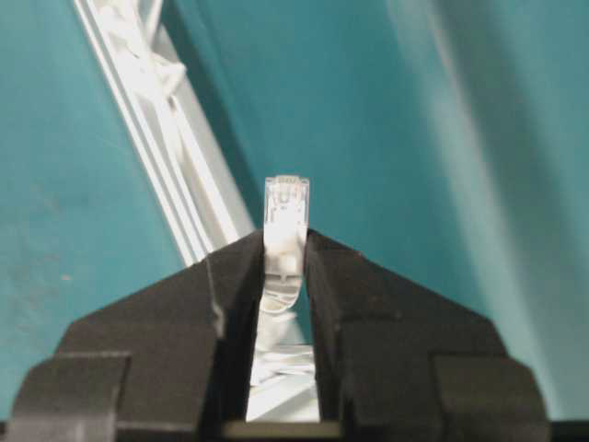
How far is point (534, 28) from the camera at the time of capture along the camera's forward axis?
35.9 cm

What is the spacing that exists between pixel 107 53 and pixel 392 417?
0.26 metres

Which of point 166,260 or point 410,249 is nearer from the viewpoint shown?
point 166,260

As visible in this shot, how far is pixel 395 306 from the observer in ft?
0.31

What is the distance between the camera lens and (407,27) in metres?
0.38

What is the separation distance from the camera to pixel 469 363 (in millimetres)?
77

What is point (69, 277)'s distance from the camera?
269mm

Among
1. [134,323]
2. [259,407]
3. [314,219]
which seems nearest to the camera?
[134,323]

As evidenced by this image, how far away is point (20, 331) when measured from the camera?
257 millimetres

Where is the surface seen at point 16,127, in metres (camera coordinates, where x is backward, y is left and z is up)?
(-0.277, 0.127, 0.047)

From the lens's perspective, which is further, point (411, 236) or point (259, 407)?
point (411, 236)

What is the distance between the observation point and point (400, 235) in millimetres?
341

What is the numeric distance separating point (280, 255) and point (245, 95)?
191mm

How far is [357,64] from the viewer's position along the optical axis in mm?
357

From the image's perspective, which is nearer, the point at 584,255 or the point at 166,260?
the point at 166,260

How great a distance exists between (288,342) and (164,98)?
0.12 m

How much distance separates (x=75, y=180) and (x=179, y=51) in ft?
0.30

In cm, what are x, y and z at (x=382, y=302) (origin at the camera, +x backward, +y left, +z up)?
(-9.5, -1.4, -1.2)

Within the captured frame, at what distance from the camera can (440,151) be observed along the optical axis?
0.36 meters

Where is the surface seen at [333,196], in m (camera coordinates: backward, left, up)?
(-0.331, -0.024, 0.018)

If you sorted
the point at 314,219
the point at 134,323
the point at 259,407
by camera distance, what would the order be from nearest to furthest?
1. the point at 134,323
2. the point at 259,407
3. the point at 314,219

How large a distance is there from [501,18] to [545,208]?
0.12 metres

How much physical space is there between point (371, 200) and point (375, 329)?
0.26 meters
